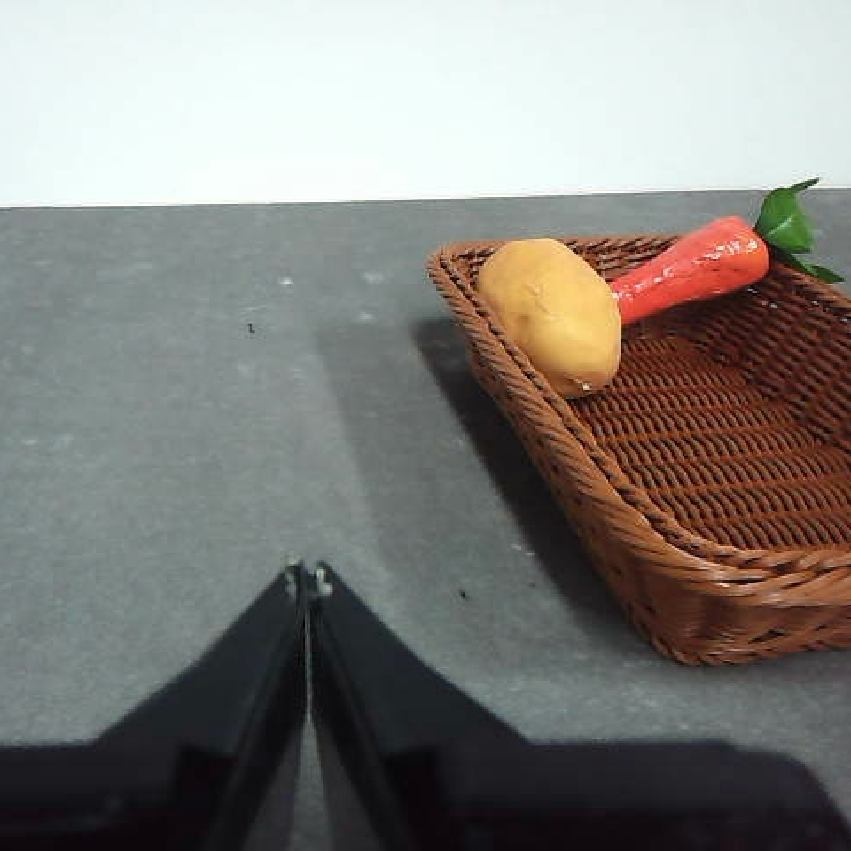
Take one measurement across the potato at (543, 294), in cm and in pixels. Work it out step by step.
Real size ≈ 8.5 cm
Opposite edges: (503, 247), (613, 374)
Size in pixels = sqrt((613 - 503)^2 + (374 - 247)^2) = 168 px
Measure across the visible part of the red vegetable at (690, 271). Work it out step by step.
Real size ≈ 3.4 cm
Opposite edges: (679, 240), (700, 299)
Size in pixels = sqrt((700 - 679)^2 + (299 - 240)^2) = 63 px
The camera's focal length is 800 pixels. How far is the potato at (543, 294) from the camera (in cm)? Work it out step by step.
Distance = focal length * real size / size in pixels = 800 * 8.5 / 168 = 40.5 cm
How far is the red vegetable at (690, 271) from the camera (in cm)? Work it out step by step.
Distance = focal length * real size / size in pixels = 800 * 3.4 / 63 = 43.2 cm
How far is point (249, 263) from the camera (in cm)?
60.6
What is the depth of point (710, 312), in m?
0.46
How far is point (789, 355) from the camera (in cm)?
41.0
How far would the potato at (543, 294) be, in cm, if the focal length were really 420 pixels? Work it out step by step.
Distance = focal length * real size / size in pixels = 420 * 8.5 / 168 = 21.2 cm
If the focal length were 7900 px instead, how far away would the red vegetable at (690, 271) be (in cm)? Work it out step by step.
Distance = focal length * real size / size in pixels = 7900 * 3.4 / 63 = 426.3 cm
